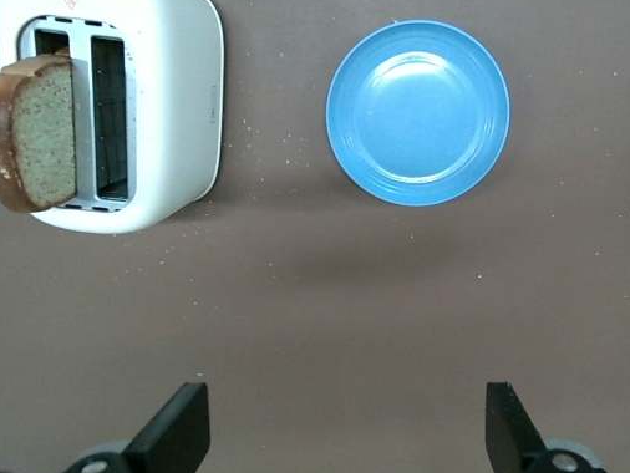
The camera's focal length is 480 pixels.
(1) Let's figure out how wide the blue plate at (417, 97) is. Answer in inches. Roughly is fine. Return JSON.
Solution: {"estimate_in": 8}
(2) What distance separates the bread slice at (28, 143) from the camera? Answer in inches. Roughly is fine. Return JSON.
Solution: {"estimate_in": 13}
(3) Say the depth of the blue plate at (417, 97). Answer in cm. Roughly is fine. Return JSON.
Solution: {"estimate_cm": 53}
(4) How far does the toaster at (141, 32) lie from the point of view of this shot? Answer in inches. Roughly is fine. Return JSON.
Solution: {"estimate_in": 14}
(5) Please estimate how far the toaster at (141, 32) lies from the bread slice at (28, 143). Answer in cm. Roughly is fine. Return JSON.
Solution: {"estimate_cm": 11}
